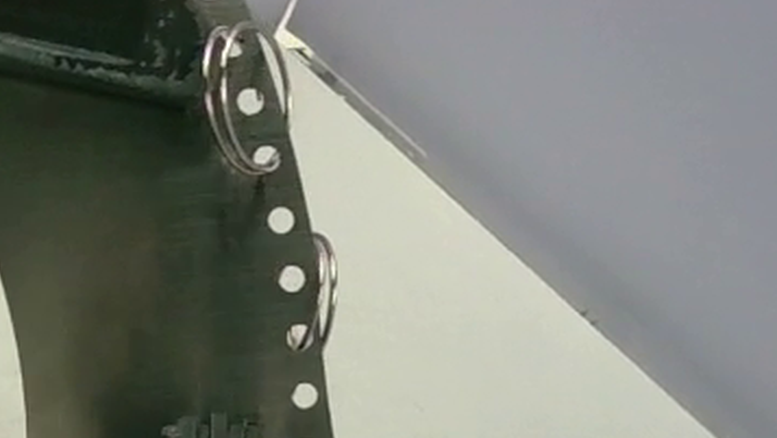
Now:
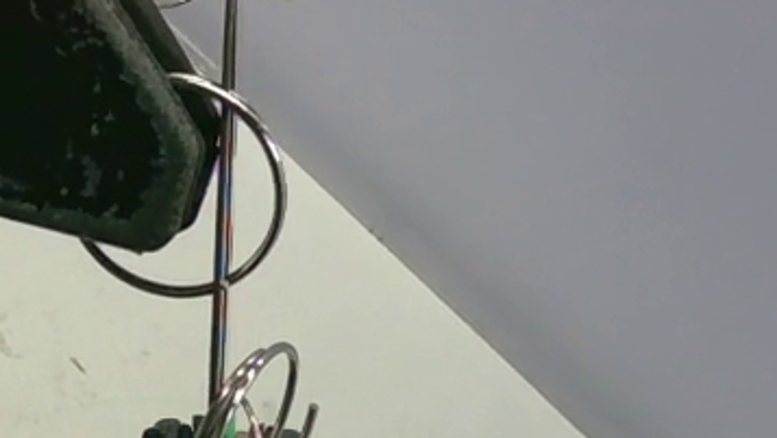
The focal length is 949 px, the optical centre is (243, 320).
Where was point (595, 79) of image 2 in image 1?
out of view
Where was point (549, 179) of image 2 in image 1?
out of view
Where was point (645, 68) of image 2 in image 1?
out of view
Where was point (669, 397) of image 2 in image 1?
out of view
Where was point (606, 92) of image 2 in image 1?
out of view
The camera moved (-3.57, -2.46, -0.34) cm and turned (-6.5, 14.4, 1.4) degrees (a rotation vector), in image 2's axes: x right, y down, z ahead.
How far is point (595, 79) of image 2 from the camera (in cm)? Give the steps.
In image 1: out of view, so can't triangulate
Estimated depth ≈ 71.1 cm
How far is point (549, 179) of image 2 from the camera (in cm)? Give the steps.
In image 1: out of view, so can't triangulate
Estimated depth ≈ 75.9 cm
